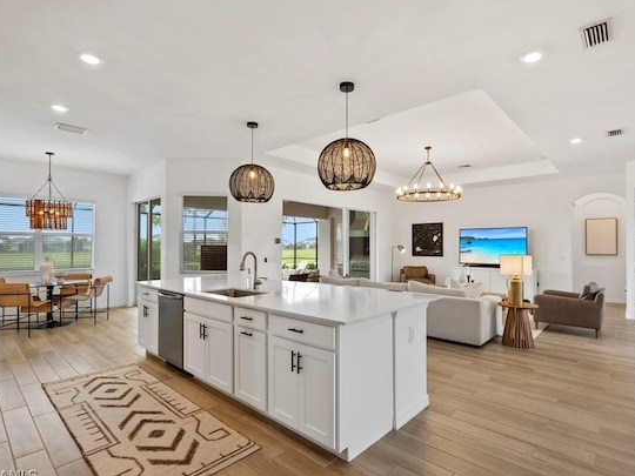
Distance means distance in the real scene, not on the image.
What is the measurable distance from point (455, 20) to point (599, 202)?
7736 millimetres

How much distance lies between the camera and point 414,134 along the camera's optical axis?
17.7 feet

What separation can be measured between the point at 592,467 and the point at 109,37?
14.1ft

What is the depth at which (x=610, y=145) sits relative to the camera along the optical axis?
5.00 m

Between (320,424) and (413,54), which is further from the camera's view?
(413,54)

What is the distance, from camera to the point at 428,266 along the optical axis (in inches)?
366

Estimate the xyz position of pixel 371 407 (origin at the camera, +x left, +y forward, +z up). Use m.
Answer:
(-0.37, 2.38, -1.15)

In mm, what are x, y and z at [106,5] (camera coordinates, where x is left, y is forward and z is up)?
(1310, 2260, 1450)

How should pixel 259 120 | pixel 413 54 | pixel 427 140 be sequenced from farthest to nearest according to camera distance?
pixel 427 140 → pixel 259 120 → pixel 413 54

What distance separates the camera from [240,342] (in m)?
2.86

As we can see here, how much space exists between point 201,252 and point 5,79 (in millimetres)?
3728

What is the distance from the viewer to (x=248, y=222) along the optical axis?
6438mm

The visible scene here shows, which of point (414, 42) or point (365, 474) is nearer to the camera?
point (365, 474)

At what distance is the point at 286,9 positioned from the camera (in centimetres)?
225

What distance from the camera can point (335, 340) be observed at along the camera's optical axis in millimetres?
2167

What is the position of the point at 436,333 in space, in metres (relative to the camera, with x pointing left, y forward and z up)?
(-1.66, 4.80, -1.32)

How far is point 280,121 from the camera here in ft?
14.3

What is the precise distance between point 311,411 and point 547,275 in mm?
7331

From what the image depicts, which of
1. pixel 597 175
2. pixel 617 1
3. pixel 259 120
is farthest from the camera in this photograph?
pixel 597 175

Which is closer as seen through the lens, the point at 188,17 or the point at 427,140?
the point at 188,17

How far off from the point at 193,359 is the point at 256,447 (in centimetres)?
133

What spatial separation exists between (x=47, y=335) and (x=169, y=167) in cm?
318

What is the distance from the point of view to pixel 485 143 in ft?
19.1
